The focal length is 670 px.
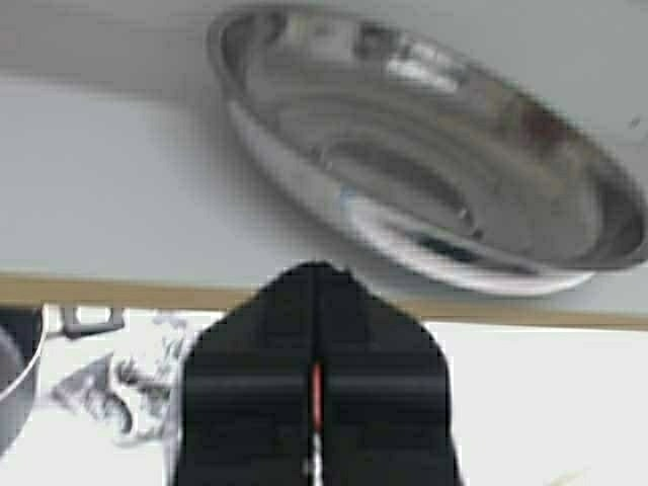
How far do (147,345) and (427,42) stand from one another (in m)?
0.374

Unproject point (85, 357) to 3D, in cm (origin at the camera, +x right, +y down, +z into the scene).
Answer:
(-22.0, 8.8, 61.2)

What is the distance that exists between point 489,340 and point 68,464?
0.538m

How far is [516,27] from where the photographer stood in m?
0.605

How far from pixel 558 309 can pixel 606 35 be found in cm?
37.3

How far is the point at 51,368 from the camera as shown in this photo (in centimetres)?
59.3

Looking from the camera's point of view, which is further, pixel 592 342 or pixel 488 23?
pixel 592 342

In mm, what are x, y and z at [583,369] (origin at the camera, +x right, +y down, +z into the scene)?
(347, 144, 895)

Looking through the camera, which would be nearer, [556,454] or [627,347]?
[556,454]

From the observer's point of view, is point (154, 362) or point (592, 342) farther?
point (592, 342)

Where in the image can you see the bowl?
(434, 161)

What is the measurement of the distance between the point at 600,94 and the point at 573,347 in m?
0.392

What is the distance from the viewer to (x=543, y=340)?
2.986 ft

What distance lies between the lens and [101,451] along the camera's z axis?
1.810ft

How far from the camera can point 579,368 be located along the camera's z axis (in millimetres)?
893

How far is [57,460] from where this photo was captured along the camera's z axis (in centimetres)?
53.2

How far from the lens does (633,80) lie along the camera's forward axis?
662mm

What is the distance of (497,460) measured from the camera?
708 millimetres
